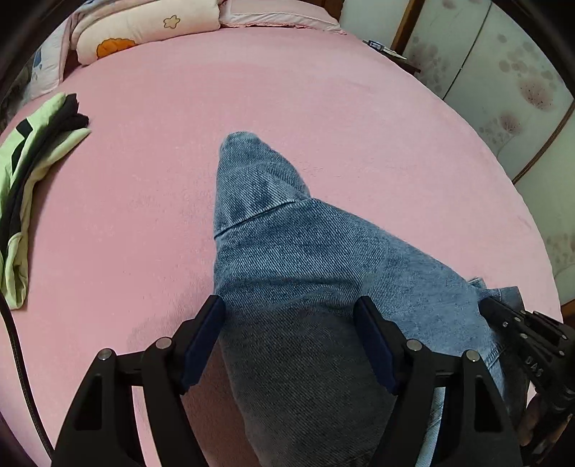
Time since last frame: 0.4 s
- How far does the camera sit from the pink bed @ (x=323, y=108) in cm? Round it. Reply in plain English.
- The pink bed @ (x=323, y=108) appears at a camera distance of 24 centimetres.
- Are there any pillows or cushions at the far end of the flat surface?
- Yes, there are light-coloured pillows at the far end.
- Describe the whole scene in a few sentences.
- A bed covered with a pink sheet fills most of the view, with pale pillows at the far end. Black gripper fingers reach in from the bottom over a crumpled piece of blue denim-like fabric. A dark and pale green folded cloth lies at the left edge, and a patterned pale green surface is on the right.
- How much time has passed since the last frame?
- 0.4 s have passed since the last frame.
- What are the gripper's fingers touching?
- The gripper's fingers are touching a piece of blue denim-like fabric.
